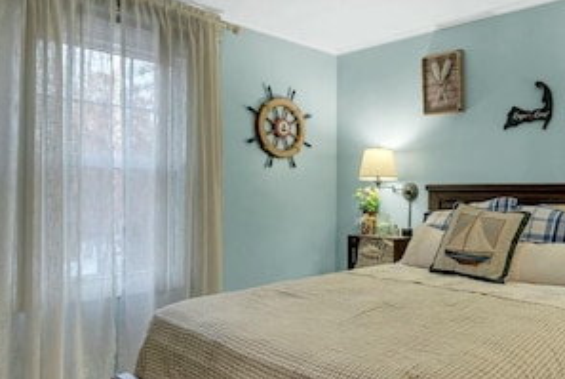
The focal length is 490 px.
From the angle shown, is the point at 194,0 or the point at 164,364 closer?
the point at 164,364

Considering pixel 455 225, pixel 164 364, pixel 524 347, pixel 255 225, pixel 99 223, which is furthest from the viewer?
pixel 255 225

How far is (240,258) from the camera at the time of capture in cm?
375

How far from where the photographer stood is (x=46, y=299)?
283 centimetres

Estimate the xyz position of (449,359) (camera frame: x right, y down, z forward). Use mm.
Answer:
(457, 459, 1253)

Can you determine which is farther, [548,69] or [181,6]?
[181,6]

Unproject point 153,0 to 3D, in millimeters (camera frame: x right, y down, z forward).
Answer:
(-741, -1150, 3219)

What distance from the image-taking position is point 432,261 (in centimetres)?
265

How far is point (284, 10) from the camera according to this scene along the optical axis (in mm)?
3473

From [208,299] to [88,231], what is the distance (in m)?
1.20

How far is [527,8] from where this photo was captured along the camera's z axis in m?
2.94

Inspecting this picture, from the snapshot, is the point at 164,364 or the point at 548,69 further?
the point at 548,69

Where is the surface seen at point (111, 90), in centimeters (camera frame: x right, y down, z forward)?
(-93, -57, 308)

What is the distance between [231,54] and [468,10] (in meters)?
1.72

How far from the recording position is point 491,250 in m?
2.32

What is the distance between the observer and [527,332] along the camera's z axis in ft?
4.68

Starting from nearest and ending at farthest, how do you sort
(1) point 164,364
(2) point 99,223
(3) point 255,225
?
1. (1) point 164,364
2. (2) point 99,223
3. (3) point 255,225

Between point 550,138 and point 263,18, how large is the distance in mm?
2188

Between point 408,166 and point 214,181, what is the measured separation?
1.47m

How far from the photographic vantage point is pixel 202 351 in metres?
1.70

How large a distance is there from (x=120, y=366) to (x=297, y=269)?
4.87 ft

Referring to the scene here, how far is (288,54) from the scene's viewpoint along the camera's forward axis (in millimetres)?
4020

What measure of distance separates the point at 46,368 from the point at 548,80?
3.29 meters
